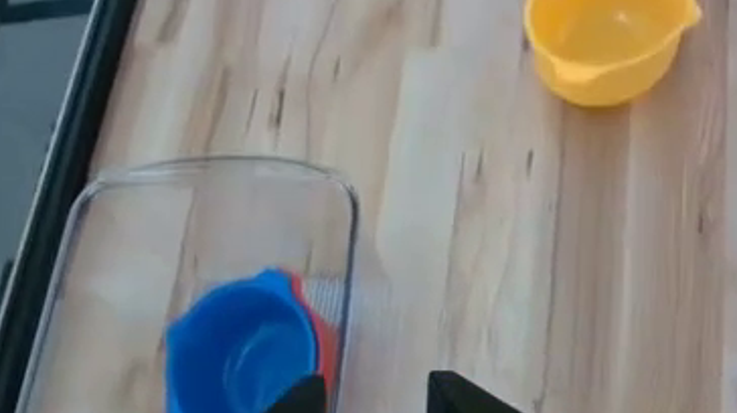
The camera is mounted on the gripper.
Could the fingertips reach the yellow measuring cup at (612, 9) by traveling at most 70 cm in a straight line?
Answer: yes
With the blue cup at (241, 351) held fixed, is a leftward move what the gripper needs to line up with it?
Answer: yes
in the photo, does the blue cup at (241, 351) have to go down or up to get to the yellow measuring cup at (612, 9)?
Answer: up
